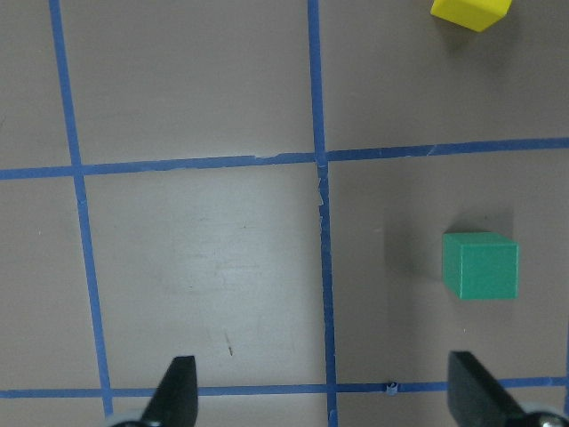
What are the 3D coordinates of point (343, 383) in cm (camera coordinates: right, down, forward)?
(5.9, 17.5, 42.7)

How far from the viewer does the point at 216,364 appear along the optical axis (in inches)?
16.99

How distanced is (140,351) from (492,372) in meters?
0.364

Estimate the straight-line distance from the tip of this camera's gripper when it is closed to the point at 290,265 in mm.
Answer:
251

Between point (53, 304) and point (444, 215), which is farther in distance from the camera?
point (53, 304)

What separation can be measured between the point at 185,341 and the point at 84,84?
0.272 meters

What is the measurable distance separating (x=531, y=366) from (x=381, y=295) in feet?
0.552

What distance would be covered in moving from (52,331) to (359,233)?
33.8cm

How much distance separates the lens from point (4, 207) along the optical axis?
41.6 centimetres

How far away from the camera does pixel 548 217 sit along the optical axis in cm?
39.0

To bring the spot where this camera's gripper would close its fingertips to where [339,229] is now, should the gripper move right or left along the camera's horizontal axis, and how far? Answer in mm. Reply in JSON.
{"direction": "right", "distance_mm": 39}

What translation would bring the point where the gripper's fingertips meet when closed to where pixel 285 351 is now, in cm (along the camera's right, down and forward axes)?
(-1.4, 8.3, 26.5)

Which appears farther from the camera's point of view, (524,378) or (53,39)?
(524,378)

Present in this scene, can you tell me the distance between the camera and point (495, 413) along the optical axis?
0.362ft

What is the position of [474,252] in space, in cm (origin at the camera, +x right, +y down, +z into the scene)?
(15.8, 3.1, 34.9)

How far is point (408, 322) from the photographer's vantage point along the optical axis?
1.356ft

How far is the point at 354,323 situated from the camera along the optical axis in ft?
1.367

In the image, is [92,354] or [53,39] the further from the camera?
[92,354]

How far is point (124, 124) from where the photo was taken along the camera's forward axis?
1.302ft

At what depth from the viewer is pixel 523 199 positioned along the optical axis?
1.274 feet

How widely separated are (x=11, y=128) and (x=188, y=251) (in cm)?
21.0

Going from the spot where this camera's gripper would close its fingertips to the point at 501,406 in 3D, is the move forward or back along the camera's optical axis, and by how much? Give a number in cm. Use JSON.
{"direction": "back", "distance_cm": 5.1}

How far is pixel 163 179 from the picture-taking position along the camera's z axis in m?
0.404

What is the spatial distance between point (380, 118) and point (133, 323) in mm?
322

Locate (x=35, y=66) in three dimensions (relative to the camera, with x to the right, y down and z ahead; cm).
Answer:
(-24.0, -14.2, 39.2)
